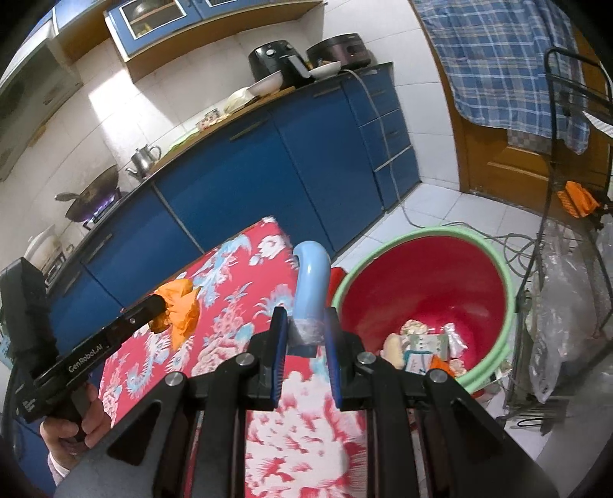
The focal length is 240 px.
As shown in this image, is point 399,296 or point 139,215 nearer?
point 399,296

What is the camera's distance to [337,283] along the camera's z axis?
1.399 ft

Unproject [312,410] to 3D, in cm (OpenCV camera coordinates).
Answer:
(0.6, 15.0, 19.1)

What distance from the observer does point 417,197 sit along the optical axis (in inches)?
49.15

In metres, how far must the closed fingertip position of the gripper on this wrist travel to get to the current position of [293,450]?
0.15

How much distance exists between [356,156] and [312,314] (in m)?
1.03

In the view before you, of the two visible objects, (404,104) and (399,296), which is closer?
(399,296)

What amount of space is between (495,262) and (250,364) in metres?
0.30

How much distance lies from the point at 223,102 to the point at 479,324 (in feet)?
4.60

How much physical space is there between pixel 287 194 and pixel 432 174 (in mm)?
936

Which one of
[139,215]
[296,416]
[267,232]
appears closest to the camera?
[296,416]

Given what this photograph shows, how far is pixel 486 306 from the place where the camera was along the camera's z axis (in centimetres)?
27.9

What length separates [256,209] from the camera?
84.3 cm

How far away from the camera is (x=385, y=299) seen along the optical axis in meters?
0.40

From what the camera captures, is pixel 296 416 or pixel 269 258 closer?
pixel 296 416

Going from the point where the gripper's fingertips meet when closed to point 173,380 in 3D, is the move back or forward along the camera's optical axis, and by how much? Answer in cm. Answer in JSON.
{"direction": "back", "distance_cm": 6.9}

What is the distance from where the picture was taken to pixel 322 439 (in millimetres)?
163

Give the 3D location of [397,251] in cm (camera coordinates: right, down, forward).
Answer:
(14.6, -0.5, 35.6)

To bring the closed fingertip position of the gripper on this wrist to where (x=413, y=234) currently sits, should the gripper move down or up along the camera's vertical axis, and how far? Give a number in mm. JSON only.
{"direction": "up", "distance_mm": 67}

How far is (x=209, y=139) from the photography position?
65.6cm

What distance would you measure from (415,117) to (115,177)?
4.924 ft

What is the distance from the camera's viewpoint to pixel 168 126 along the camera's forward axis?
0.93 m

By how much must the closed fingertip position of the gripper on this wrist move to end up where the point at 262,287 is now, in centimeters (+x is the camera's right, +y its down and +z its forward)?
(-6.7, 1.6, 23.0)

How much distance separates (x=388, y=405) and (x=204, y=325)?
0.36m

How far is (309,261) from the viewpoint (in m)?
0.13

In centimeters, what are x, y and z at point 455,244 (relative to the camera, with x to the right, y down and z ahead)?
(22.3, -1.4, 30.0)

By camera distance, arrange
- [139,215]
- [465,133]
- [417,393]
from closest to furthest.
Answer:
1. [417,393]
2. [139,215]
3. [465,133]
